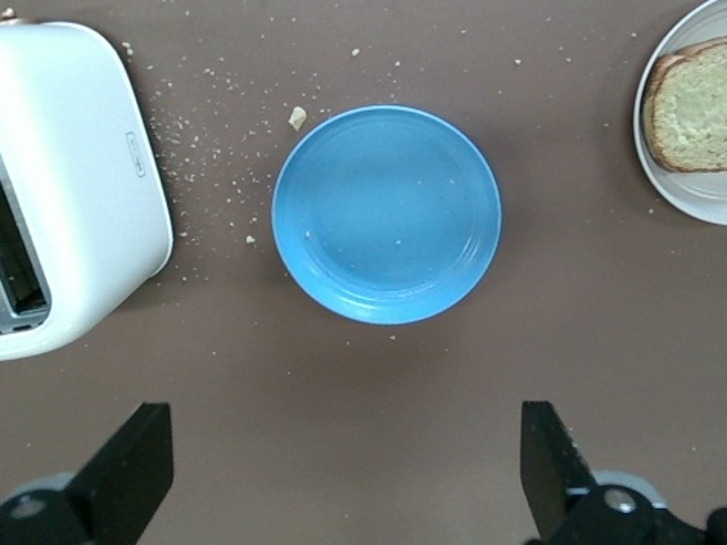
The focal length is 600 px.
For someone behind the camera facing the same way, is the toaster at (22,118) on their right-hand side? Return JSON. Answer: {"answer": "no"}
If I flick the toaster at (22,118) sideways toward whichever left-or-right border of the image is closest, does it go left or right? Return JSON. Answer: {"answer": "left"}
